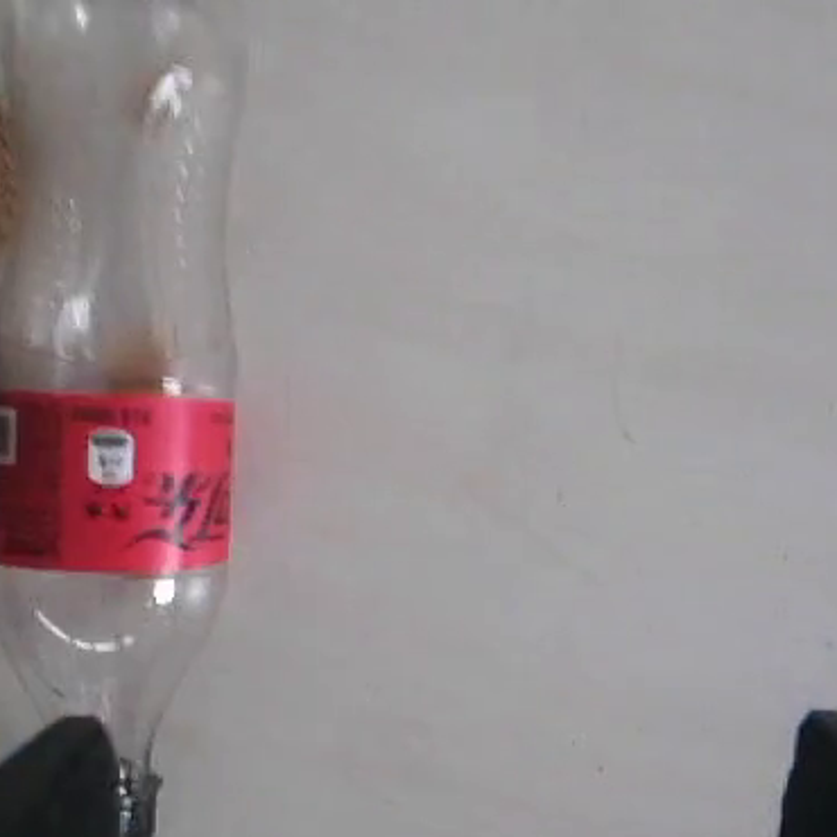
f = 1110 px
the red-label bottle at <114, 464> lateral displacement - 3.3 in left
